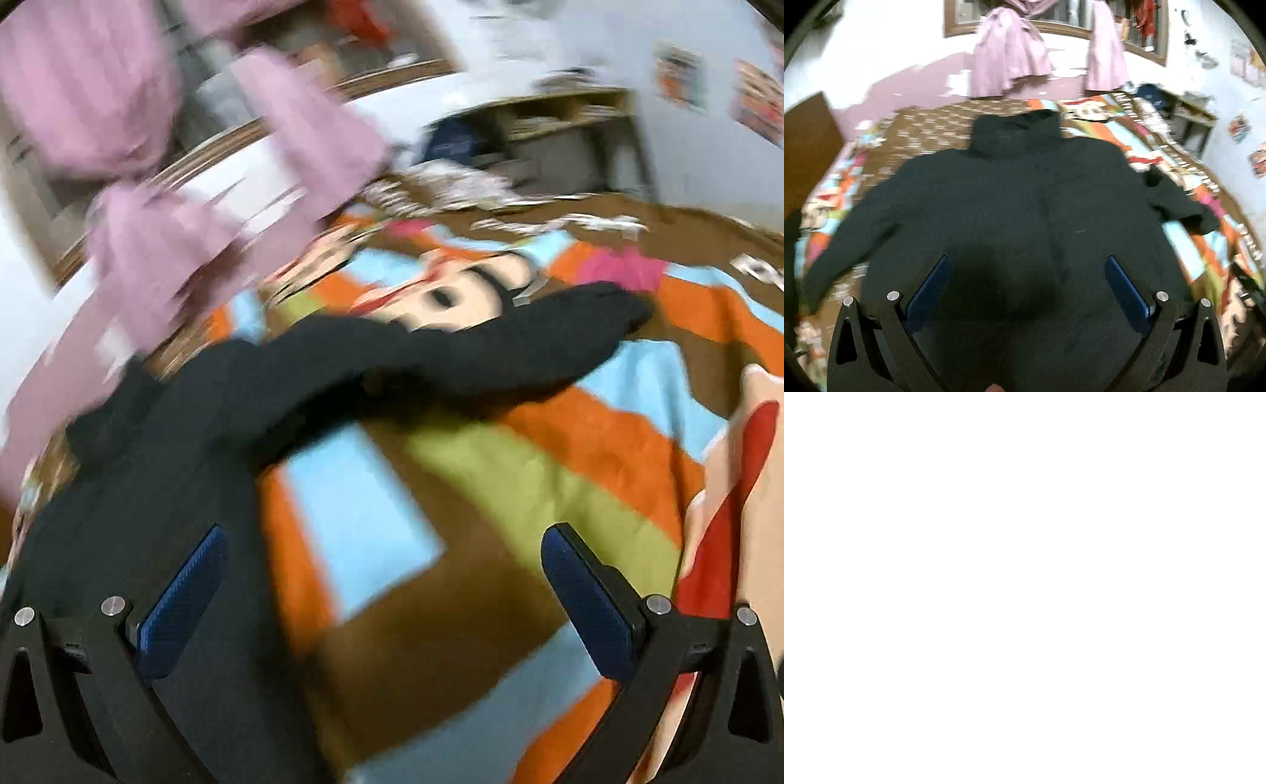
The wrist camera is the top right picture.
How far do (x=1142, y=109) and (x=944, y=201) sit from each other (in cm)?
121.2

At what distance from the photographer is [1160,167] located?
53.8 cm

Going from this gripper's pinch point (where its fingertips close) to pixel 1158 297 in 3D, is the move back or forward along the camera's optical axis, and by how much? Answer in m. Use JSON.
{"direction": "back", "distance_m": 0.071}

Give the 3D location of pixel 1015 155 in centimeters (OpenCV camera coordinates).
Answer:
(-2.6, -11.2, 42.2)

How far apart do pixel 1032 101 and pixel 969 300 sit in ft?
3.05

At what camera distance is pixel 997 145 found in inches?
16.06

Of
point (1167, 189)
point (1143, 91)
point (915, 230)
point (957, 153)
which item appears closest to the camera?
point (915, 230)

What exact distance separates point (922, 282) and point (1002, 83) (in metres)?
1.03

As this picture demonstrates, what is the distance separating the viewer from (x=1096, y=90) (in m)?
1.05

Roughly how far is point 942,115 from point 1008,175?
2.082 feet

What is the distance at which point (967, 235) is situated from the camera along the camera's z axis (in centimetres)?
25.8

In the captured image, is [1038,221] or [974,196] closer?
[1038,221]

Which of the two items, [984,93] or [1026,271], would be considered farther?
[984,93]

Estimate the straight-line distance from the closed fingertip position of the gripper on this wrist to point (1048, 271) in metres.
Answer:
0.10

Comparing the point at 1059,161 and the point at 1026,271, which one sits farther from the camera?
the point at 1059,161

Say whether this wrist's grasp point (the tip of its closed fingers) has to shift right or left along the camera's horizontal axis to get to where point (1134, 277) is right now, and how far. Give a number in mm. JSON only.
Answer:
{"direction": "right", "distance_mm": 55}

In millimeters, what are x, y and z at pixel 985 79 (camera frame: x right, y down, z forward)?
(-229, -690, 851)

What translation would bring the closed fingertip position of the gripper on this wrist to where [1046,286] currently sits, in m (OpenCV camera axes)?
(0.024, 0.065, 0.073)

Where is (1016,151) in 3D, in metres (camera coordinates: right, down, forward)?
(-0.022, -0.119, 0.422)

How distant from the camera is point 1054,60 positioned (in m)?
0.89

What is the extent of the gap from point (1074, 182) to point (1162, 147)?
736mm

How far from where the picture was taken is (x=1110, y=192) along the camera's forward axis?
31.6 centimetres

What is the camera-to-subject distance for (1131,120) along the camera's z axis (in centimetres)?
78.8

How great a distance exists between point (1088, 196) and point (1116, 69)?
1198 millimetres

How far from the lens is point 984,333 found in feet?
0.53

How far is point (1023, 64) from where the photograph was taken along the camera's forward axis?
2.669 ft

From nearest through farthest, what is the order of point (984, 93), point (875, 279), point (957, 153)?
point (875, 279) < point (957, 153) < point (984, 93)
